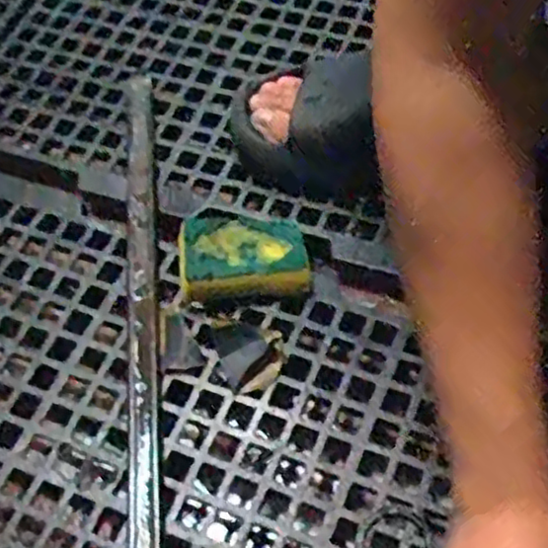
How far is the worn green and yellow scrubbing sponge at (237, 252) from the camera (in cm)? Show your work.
Edges: (178, 259), (310, 259)
Physical size ~ 10.3 cm
Apparent size = 310 - 178 = 132 px
Focal length ~ 730 px
Depth = focal length * physical size / apparent size = 730 * 10.3 / 132 = 57.0 cm
